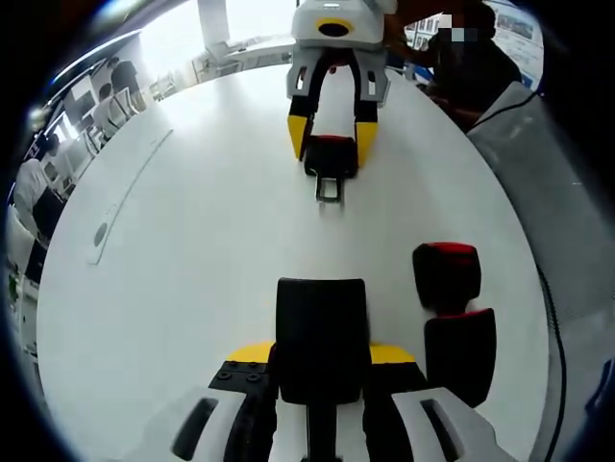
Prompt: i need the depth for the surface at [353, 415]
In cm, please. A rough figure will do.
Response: 10 centimetres.

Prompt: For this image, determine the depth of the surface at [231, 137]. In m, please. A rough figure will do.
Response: 0.24 metres.

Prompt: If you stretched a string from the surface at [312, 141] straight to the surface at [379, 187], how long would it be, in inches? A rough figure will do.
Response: 3 inches.

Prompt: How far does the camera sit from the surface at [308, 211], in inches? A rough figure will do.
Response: 7 inches.

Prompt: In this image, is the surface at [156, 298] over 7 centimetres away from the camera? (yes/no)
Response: Yes.

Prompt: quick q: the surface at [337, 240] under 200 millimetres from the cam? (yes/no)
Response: Yes.

